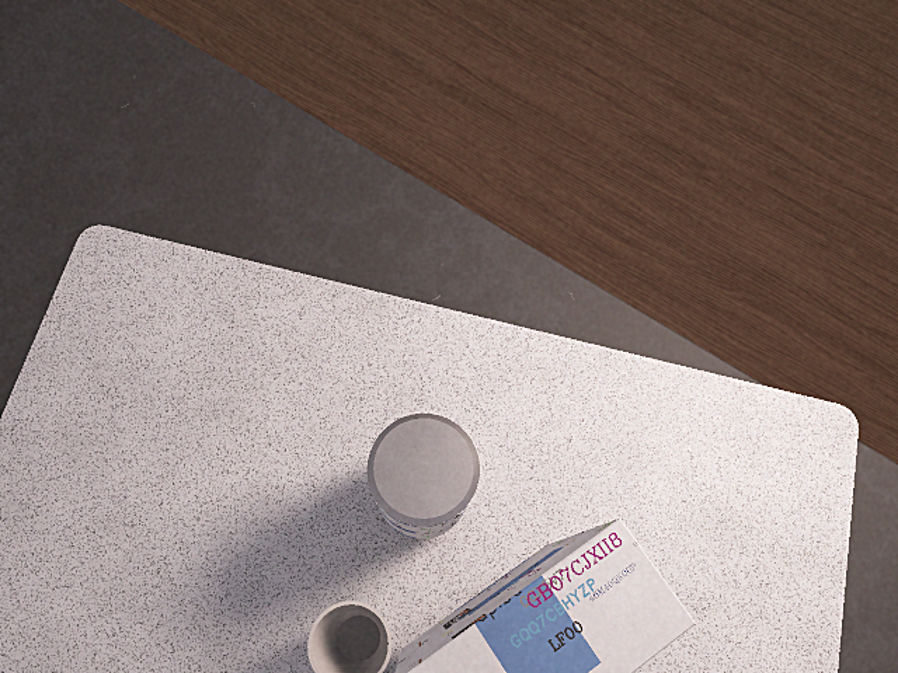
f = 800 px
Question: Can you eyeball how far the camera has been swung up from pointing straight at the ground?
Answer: about 18°

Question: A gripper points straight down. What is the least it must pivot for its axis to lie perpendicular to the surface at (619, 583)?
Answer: about 0°

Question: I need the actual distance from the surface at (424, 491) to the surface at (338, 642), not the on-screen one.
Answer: about 15.8cm

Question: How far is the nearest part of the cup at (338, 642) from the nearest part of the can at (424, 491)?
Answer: about 4.9cm

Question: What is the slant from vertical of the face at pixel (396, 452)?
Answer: about 90°

